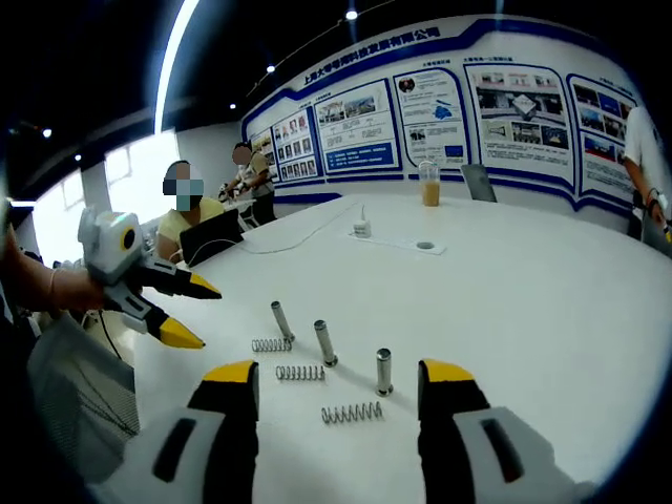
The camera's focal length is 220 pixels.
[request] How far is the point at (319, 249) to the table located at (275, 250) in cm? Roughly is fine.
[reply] approximately 14 centimetres
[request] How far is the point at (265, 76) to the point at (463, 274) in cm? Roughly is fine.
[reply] approximately 406 centimetres
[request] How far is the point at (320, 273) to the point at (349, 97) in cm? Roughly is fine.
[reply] approximately 258 centimetres
